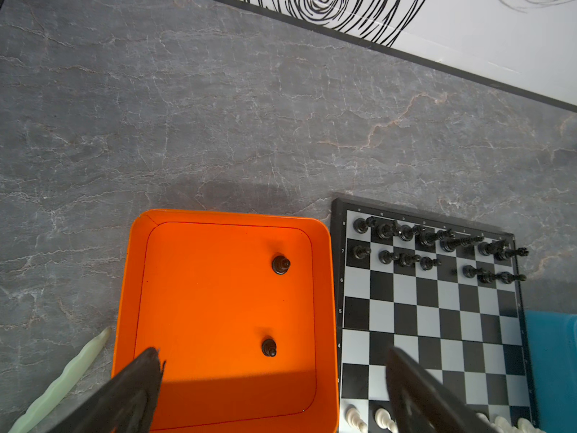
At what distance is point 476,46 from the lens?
44.6 cm

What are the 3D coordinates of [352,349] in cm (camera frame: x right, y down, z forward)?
(6.9, 13.6, 26.8)

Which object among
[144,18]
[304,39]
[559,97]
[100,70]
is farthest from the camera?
[559,97]

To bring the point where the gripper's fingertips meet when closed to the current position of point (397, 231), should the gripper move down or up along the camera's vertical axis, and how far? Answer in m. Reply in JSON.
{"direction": "up", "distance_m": 0.036}

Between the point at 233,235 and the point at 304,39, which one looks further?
the point at 304,39

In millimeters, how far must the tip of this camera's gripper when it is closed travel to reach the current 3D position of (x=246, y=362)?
181

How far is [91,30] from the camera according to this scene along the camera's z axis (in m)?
0.285

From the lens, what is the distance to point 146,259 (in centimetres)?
24.3

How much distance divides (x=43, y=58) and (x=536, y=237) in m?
0.713

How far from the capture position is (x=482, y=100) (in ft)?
1.464

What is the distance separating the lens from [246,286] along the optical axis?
26.4cm

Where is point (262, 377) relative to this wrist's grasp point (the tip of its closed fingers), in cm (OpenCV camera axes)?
(-2.1, 10.3, 15.4)

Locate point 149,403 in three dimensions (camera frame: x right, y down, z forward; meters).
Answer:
(-0.049, 0.062, 0.082)

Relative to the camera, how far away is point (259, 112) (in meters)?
0.321

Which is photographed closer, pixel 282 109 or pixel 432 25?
pixel 282 109

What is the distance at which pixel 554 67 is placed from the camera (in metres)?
0.474

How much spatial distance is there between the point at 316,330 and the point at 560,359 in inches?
11.78

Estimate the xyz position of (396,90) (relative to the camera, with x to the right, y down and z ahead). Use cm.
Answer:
(17.0, -18.5, 39.7)

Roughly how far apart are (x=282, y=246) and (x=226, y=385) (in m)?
0.144

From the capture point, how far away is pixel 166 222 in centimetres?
25.4

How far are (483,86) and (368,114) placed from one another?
0.253 m

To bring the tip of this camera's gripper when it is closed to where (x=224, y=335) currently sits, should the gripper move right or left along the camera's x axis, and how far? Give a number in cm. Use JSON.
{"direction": "left", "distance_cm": 6.0}

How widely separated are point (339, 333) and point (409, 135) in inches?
11.53

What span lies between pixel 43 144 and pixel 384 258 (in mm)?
395

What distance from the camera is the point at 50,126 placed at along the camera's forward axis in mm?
248

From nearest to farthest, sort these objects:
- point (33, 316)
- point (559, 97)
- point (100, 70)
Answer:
point (33, 316) → point (100, 70) → point (559, 97)
